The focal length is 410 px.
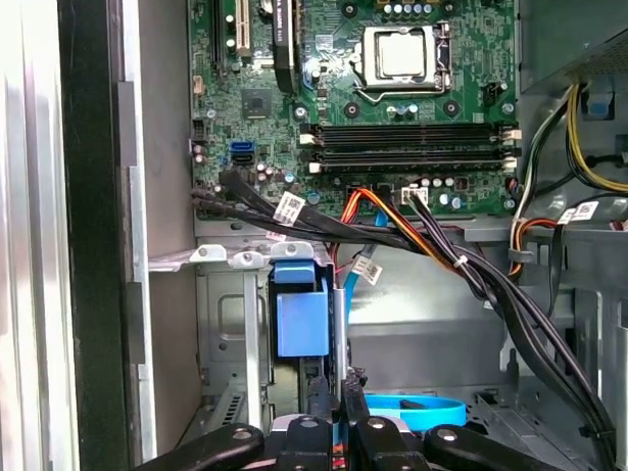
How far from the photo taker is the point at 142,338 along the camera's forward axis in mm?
155

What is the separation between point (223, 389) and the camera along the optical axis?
0.319m

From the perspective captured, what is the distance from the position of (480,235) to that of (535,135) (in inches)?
3.35

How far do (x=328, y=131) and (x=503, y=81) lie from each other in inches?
5.52

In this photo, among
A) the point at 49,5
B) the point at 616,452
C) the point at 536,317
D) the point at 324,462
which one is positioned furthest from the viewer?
the point at 49,5

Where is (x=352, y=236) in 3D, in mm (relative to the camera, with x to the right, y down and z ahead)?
(23, 1, 245)

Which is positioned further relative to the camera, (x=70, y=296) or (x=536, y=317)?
(x=536, y=317)

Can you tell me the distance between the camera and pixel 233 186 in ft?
0.834

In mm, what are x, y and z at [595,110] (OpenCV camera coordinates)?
(222, -98, 317)

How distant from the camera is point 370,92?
303mm

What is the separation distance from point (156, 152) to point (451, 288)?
0.242 meters

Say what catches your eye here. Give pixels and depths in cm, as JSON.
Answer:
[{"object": "grey metal drive cage", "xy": [224, 335], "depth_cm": 32.0}]

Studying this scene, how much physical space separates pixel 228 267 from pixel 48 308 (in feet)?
0.499

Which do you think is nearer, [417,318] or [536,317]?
[536,317]

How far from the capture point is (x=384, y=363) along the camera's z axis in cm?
32.7

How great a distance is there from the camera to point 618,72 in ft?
0.895

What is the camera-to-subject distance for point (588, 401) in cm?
20.2

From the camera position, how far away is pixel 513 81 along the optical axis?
0.305 meters
